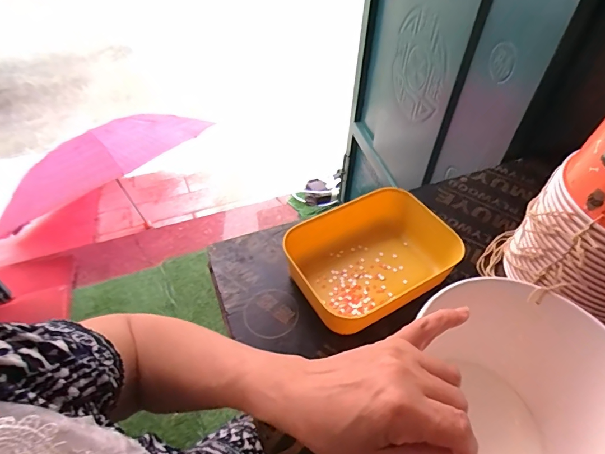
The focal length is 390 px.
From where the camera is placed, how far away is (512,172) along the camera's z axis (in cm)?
64.0

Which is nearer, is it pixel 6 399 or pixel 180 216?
pixel 6 399

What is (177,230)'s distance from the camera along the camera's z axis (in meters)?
1.701

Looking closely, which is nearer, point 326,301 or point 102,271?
point 326,301

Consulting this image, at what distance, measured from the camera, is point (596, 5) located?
52.0 centimetres

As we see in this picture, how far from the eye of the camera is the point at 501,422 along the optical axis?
15.00 inches

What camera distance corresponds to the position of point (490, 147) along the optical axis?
0.735m

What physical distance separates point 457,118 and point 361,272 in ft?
1.757

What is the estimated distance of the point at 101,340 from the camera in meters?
0.317

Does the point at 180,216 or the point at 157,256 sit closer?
the point at 157,256

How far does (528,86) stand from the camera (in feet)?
2.007

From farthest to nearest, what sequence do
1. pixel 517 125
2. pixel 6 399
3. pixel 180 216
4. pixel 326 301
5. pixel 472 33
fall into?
pixel 180 216 > pixel 472 33 > pixel 517 125 > pixel 326 301 > pixel 6 399

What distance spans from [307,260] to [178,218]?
5.378 ft

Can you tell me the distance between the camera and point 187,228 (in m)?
1.672

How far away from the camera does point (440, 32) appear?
2.740ft

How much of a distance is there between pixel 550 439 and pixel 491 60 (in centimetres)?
63.4

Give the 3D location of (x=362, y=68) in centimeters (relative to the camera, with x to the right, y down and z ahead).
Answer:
(19.7, -52.4, 128.4)

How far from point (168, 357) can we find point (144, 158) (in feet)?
4.392

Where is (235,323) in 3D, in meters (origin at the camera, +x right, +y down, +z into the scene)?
(-0.078, 0.112, 0.451)

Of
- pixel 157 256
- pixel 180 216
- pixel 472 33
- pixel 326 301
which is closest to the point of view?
pixel 326 301

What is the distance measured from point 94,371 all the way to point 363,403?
191 millimetres

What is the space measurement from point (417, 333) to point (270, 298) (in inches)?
8.80

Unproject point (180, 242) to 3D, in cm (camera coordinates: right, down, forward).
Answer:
(-51.0, 6.4, 161.8)
